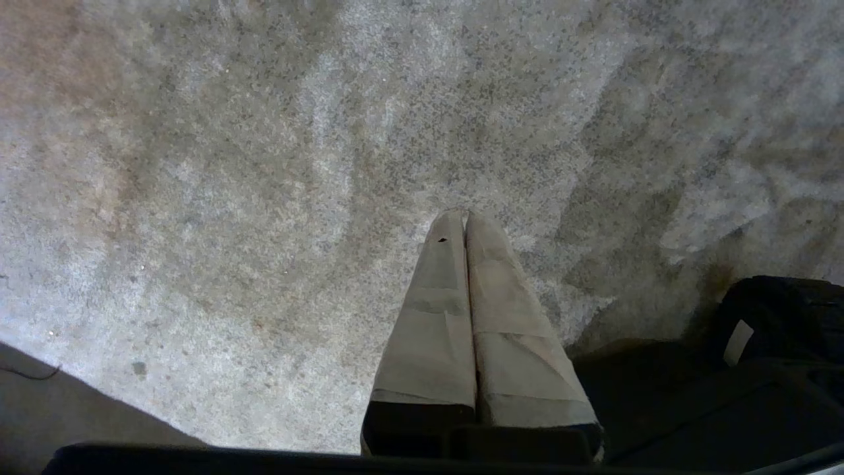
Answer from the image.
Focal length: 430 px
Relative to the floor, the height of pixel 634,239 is 0.0 cm.
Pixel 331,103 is 0.0 cm above the floor.
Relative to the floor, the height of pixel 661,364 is 3.4 cm.
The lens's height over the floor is 41.4 cm.
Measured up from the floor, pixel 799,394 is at 20.0 cm.
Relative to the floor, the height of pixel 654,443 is 19.3 cm.
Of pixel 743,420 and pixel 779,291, pixel 779,291 is lower.
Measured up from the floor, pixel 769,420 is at 21.0 cm.
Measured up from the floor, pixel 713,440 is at 20.7 cm.
